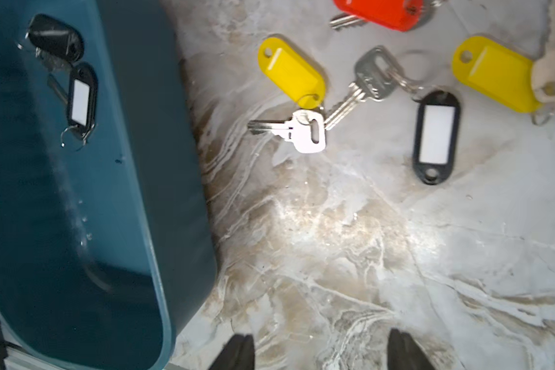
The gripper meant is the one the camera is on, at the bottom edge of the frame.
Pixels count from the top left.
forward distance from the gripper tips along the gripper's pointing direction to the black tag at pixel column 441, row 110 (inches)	4.1
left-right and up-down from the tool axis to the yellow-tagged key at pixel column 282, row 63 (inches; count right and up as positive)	-1.0, +2.0
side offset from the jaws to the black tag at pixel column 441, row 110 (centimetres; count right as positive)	+6.1
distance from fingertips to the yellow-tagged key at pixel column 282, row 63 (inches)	5.8
